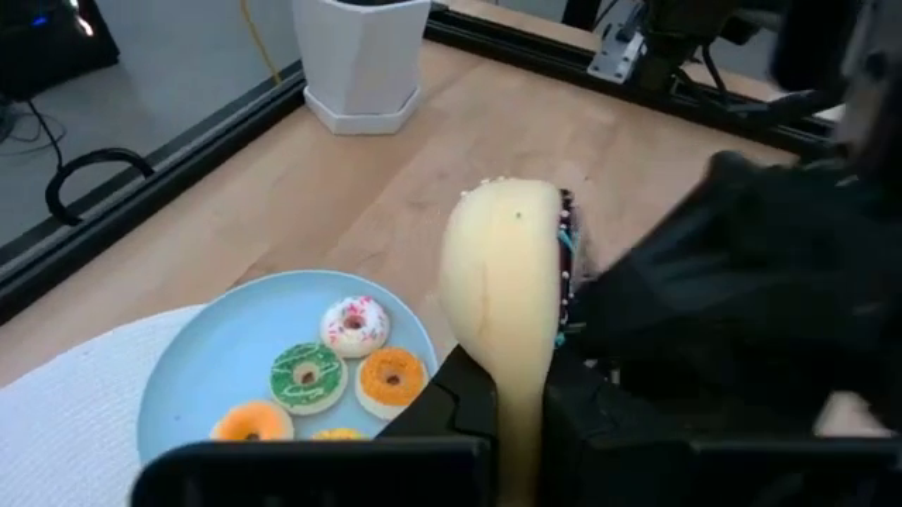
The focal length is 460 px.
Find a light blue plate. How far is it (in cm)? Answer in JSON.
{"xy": [212, 372], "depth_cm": 30.9}
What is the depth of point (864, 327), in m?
0.107
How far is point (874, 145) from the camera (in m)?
0.112
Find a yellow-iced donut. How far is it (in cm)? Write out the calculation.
Position in the image: (255, 421)
Edge pixels: (220, 420), (291, 420)
Size in the image = 291 - 220 = 71 px
True size ≈ 4.2 cm
Depth = focal length · true size / size in the image = 460 · 4.2 / 71 = 27.2 cm
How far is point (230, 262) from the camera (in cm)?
37.9
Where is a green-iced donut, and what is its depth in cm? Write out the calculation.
Position in the image: (307, 375)
Edge pixels: (271, 379), (347, 379)
Size in the image = 347 - 271 = 76 px
True size ≈ 4.9 cm
Depth = focal length · true size / size in the image = 460 · 4.9 / 76 = 29.7 cm
